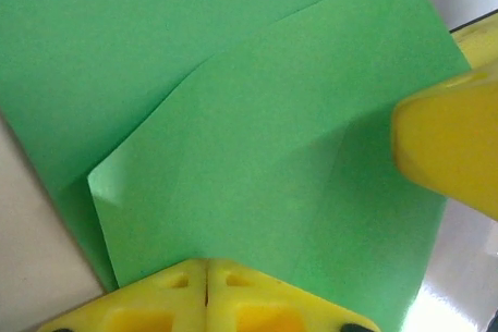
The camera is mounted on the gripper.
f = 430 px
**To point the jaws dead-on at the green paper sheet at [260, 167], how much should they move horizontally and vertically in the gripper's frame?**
Go 1.2 cm to the right and 2.0 cm up.

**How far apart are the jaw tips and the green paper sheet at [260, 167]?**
2.8 cm, roughly.

